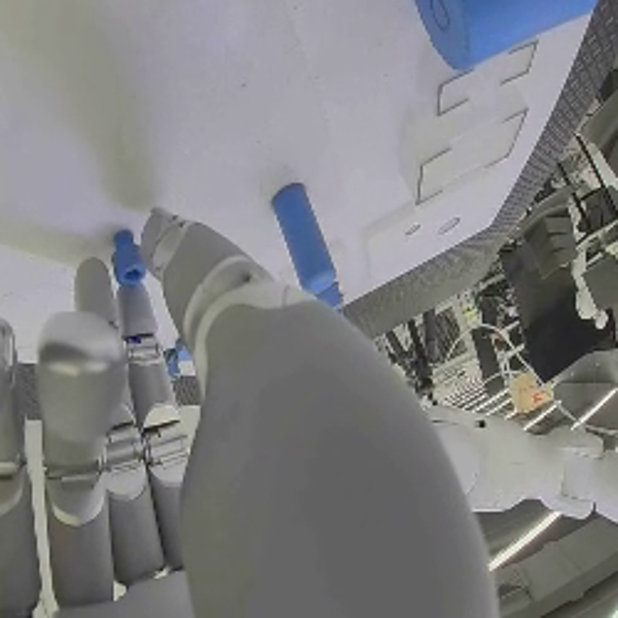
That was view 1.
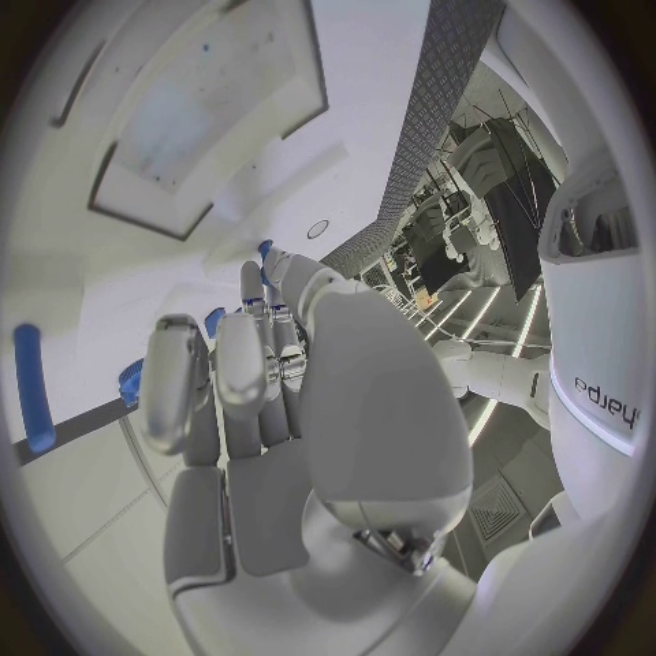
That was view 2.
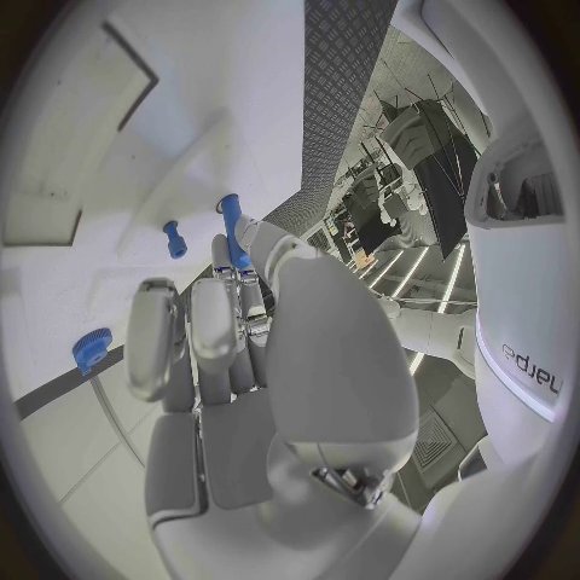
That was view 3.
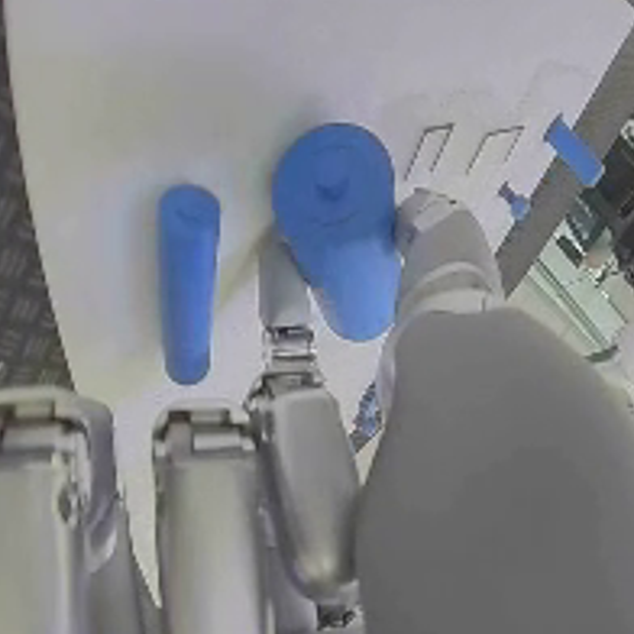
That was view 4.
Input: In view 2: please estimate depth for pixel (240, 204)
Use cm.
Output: 8.0
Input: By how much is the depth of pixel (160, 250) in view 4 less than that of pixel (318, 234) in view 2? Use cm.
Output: 6.3
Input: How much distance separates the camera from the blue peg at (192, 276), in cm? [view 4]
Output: 10.0
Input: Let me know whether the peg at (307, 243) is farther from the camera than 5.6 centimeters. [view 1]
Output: Yes
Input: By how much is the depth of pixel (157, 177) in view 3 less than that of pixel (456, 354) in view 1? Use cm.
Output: 263.1
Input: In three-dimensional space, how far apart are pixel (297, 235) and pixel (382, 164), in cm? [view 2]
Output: 8.2
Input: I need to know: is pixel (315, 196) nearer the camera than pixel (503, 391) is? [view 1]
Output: Yes
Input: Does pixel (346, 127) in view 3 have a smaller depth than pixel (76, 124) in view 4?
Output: No
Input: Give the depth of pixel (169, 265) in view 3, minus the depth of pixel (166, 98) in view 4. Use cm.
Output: 5.6
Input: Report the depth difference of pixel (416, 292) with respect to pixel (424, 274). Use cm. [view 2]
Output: 54.9
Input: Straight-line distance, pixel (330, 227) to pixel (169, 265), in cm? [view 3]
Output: 317.5
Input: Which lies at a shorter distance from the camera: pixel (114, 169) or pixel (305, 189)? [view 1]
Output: pixel (114, 169)
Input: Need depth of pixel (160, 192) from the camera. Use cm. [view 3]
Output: 7.2
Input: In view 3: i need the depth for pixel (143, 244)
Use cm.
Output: 9.2
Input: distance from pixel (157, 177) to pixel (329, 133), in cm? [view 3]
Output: 15.2
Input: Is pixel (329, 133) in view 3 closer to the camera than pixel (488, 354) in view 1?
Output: Yes
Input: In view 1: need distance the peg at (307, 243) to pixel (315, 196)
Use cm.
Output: 4.4
